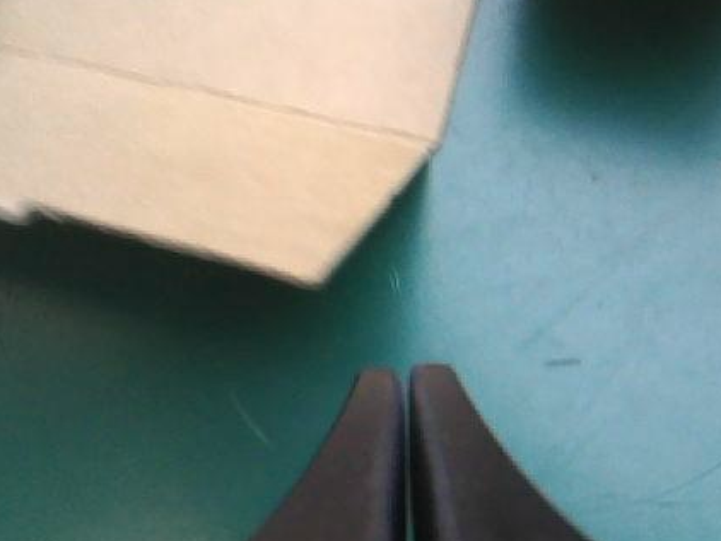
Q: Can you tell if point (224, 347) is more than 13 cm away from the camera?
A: Yep.
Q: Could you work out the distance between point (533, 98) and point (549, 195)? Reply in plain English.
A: The Euclidean distance from point (533, 98) to point (549, 195) measures 3.2 cm.
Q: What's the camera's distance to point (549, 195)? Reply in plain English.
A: From the viewpoint of this photo, point (549, 195) is 24.3 cm away.
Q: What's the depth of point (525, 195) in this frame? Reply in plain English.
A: The picture puts point (525, 195) at a depth of 24.4 cm.
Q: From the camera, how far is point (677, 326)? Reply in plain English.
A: Along the camera's viewing axis, point (677, 326) is 23.0 cm out.
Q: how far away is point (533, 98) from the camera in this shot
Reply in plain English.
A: From where the picture was taken, point (533, 98) is about 25.1 cm away.
